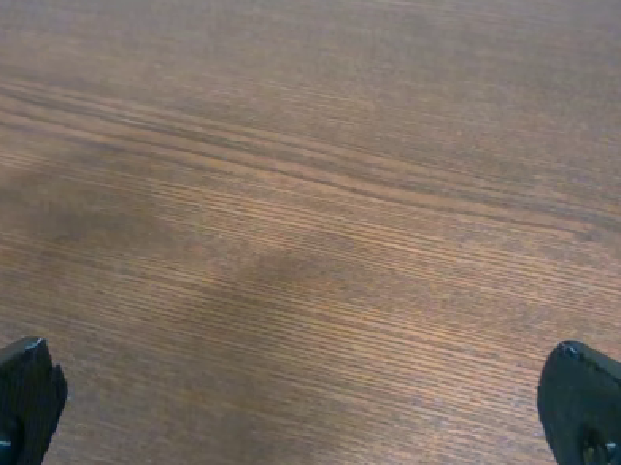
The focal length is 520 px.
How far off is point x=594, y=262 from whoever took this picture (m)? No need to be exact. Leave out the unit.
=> 0.25
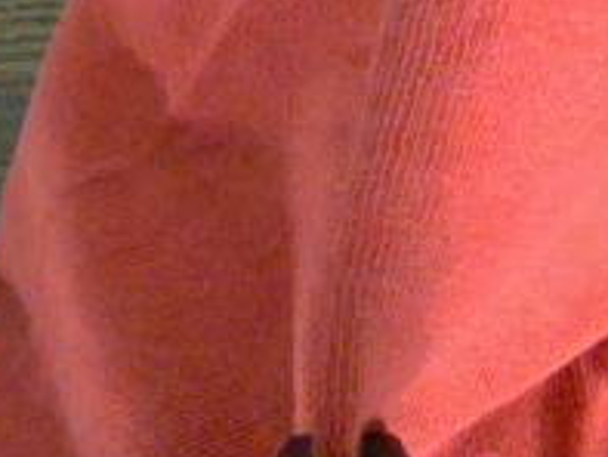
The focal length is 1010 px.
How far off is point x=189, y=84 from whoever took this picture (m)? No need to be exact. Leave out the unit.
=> 0.15
